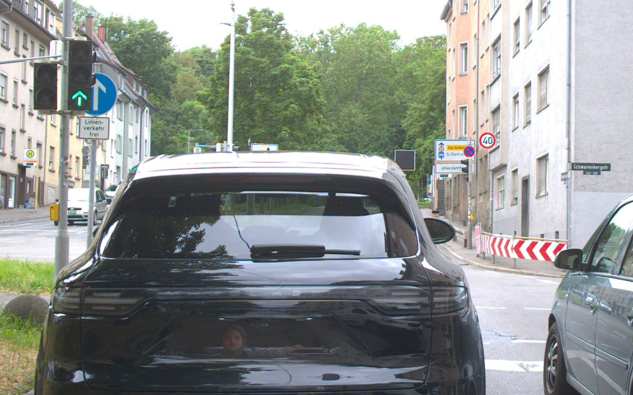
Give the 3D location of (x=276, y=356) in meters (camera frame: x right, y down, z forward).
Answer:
(-0.16, 0.62, 5.22)

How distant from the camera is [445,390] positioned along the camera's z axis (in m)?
5.24

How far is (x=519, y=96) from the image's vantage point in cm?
5015

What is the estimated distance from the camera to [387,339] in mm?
5260

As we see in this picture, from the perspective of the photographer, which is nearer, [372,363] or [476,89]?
[372,363]

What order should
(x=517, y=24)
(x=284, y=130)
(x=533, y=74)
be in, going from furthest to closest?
(x=284, y=130)
(x=517, y=24)
(x=533, y=74)

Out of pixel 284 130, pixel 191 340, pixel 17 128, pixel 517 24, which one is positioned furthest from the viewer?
pixel 17 128

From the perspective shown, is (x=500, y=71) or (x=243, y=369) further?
(x=500, y=71)

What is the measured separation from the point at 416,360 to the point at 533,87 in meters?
42.2

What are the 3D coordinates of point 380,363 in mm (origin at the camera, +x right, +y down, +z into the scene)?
(252, 652, 5282)

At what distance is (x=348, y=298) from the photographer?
5.33m

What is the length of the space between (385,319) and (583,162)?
1255 inches

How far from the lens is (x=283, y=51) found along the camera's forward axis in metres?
62.5

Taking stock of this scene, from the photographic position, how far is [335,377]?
5185mm

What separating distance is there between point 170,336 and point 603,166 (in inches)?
1190

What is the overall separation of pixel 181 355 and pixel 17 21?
72408 millimetres

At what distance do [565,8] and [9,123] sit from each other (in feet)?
135

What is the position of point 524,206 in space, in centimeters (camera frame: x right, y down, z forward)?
(750, 33, 4820)

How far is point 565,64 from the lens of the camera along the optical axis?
39.7m

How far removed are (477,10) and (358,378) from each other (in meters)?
61.0

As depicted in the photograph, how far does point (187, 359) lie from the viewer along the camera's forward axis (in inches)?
195

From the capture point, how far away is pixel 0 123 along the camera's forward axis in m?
72.3

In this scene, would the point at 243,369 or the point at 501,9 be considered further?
the point at 501,9
